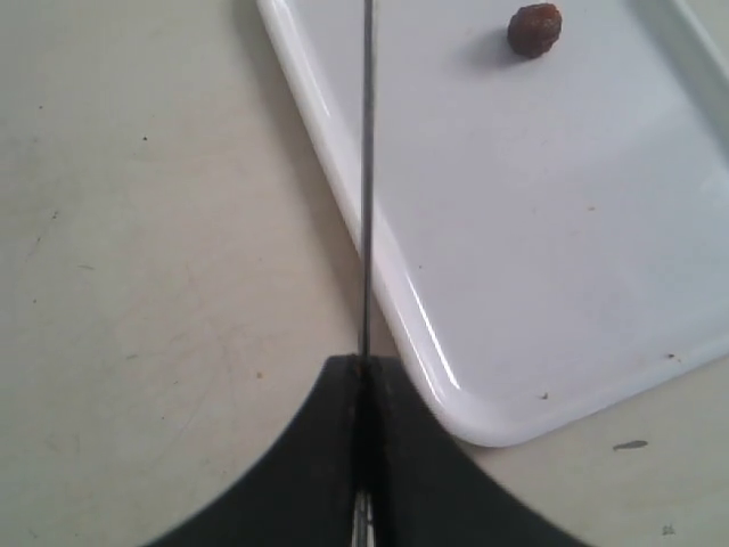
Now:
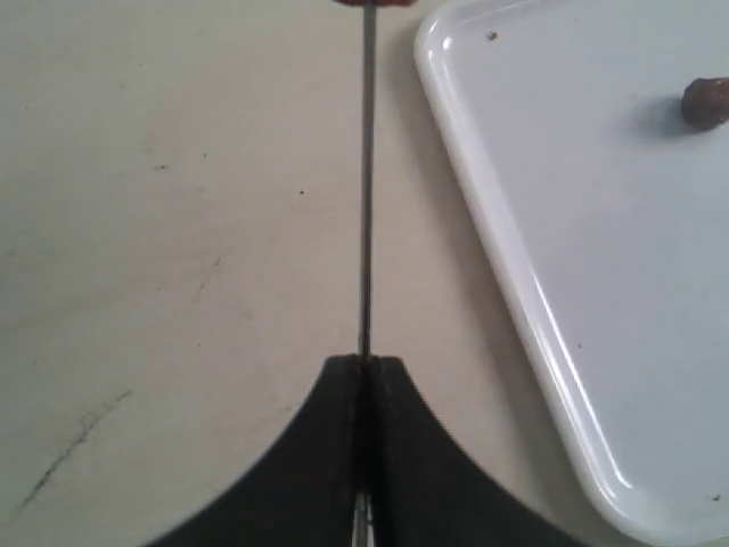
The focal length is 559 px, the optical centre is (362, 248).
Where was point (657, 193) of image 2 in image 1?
[489, 120]
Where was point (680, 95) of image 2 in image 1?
[507, 24]
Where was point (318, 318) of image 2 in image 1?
[163, 263]
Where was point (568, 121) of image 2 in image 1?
[407, 57]
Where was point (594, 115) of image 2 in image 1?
[430, 50]
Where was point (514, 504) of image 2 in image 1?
on the gripper
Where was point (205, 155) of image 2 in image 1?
[39, 107]
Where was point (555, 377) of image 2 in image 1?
[394, 298]
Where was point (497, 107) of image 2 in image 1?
[338, 46]
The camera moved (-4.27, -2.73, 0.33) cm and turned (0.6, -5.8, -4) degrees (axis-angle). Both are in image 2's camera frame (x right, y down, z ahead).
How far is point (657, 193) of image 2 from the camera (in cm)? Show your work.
Match in image 1: (489, 120)
Lens distortion: small
Corrected for the turn = (489, 120) rotated by (-0.6, 5.8, 4) degrees = (558, 134)
Parallax in x = 558 - 657 = -99 px
Pixels from centre = 558 - 362 = 196 px
Depth = (focal length × move right - pixels from centre × move ahead) / parallax = (559 × (-4.27) - 196 × 0.33) / (-99) = (-2386.93 - 64.68) / (-99) = -2451.61 / (-99) = 24.8 cm
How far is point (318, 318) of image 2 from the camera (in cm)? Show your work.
Match in image 1: (163, 263)
Lens distortion: small
Corrected for the turn = (163, 263) rotated by (-0.6, 5.8, 4) degrees = (224, 257)
Parallax in x = 224 - 318 = -94 px
Pixels from centre = 224 - 362 = -138 px
Depth = (focal length × move right - pixels from centre × move ahead) / parallax = (559 × (-4.27) - (-138) × 0.33) / (-94) = (-2386.93 - (-45.54)) / (-94) = -2341.39 / (-94) = 24.9 cm
